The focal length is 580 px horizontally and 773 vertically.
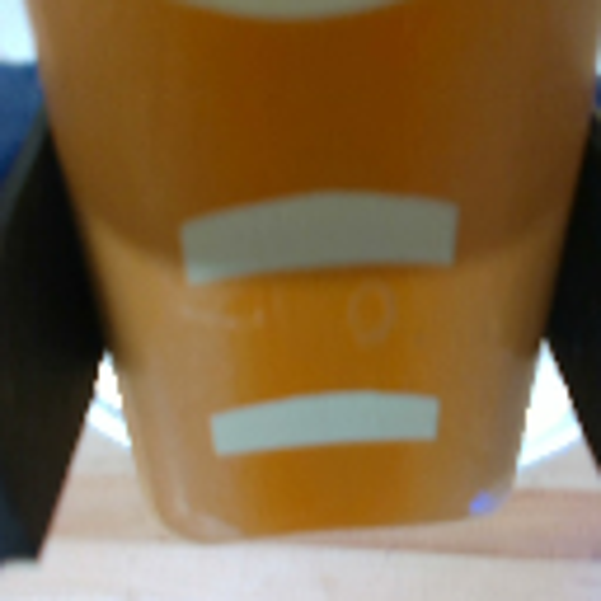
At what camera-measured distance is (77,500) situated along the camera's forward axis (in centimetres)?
25.5

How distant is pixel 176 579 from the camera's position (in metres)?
0.28

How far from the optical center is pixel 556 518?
0.24 metres

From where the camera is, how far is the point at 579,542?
247mm

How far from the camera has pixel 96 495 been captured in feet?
0.83

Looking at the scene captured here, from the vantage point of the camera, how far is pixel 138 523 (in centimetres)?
26.0

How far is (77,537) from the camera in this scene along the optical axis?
0.27 metres

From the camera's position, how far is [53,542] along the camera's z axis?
271 mm

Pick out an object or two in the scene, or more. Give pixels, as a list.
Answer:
- bread (307,307)
